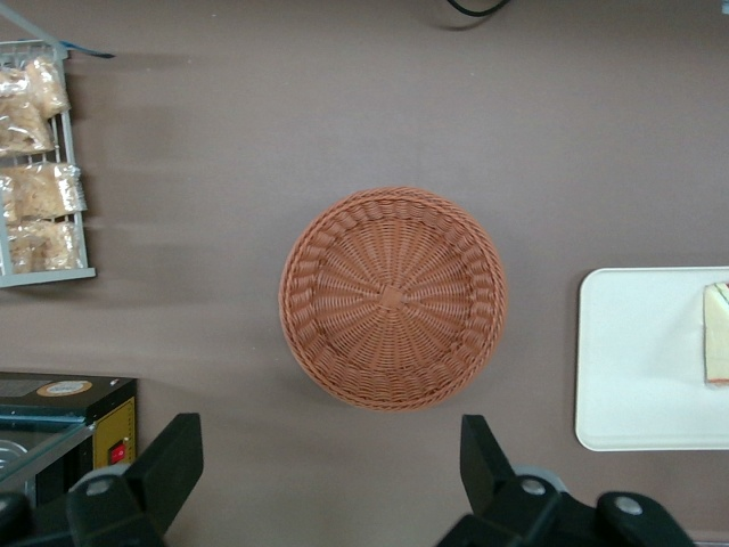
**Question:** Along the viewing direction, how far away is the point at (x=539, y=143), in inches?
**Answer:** Close to 23.8 in.

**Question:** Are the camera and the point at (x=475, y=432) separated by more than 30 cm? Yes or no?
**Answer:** No

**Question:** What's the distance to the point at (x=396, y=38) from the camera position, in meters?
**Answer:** It's 0.595 m away.

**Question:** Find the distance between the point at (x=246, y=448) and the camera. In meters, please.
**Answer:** About 0.646 m from the camera.

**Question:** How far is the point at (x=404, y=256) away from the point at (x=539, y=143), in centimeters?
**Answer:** Best guess: 24.3 cm.

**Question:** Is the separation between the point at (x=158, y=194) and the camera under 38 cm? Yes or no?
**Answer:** No

